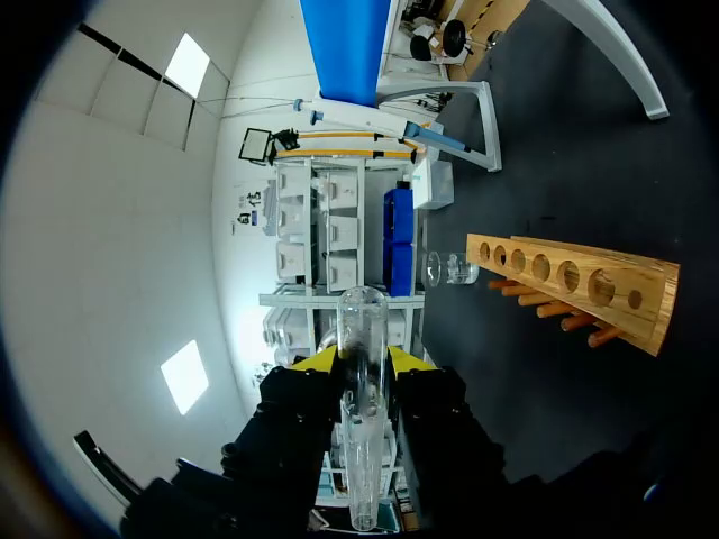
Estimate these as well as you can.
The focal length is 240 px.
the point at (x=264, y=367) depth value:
256.3 cm
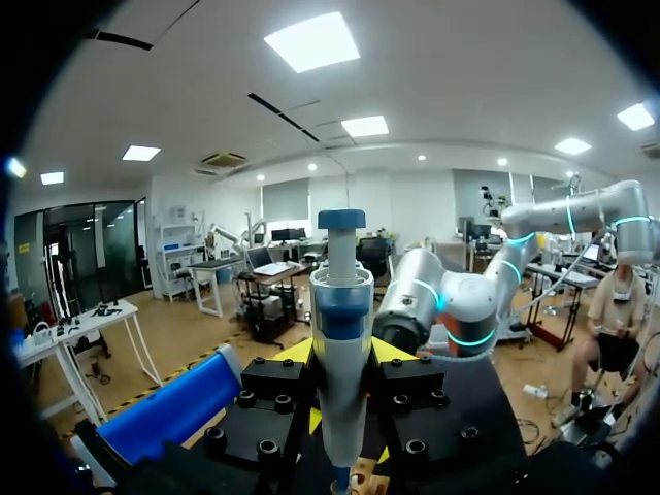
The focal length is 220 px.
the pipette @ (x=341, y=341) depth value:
8.8 cm
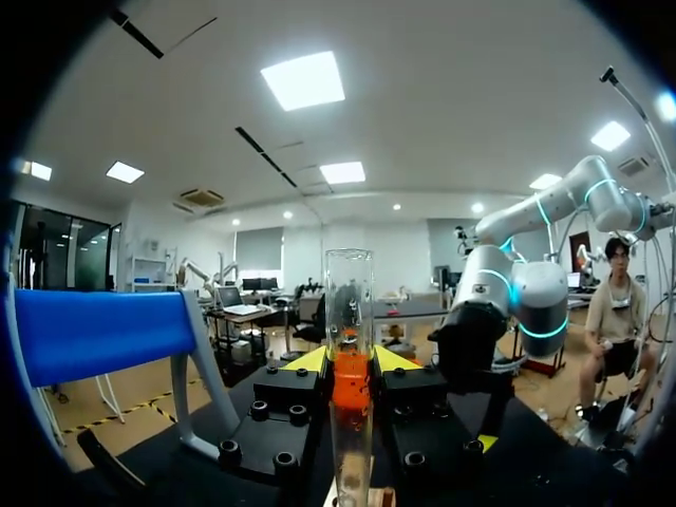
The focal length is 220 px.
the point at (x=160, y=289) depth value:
329.9 cm
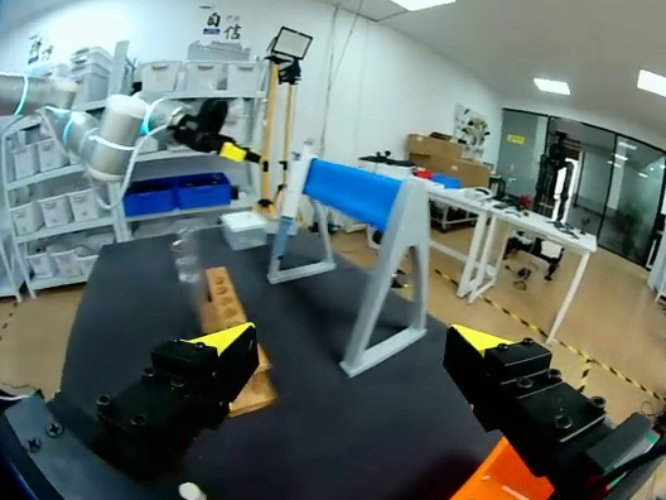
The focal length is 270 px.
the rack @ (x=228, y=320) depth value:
32.5 cm
